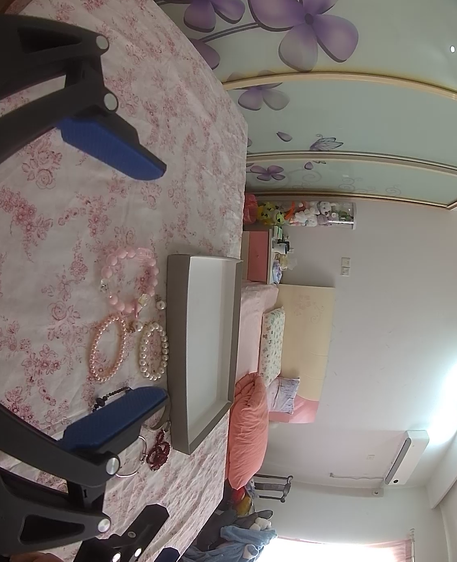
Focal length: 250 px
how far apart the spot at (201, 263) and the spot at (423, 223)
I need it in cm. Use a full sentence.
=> distance from the spot at (201, 263) to the spot at (423, 223) is roughly 248 centimeters
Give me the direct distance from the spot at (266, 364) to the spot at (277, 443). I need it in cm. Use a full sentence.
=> The spot at (277, 443) lies at a distance from the spot at (266, 364) of about 144 centimeters.
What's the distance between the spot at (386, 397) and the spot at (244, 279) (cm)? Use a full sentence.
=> The straight-line distance between the spot at (386, 397) and the spot at (244, 279) is 197 centimeters.
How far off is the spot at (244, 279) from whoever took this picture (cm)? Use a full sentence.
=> In camera coordinates, the spot at (244, 279) has a depth of 216 centimeters.
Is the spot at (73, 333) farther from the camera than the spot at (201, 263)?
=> No
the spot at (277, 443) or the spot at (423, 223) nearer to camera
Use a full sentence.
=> Looking at the spot at (277, 443) and the spot at (423, 223), the camera sits closer to the spot at (423, 223).
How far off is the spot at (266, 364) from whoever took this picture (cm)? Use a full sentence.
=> The estimated depth of the spot at (266, 364) from the camera is 195 centimeters.
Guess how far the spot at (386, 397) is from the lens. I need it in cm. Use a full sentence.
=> The estimated depth of the spot at (386, 397) from the camera is 204 centimeters.
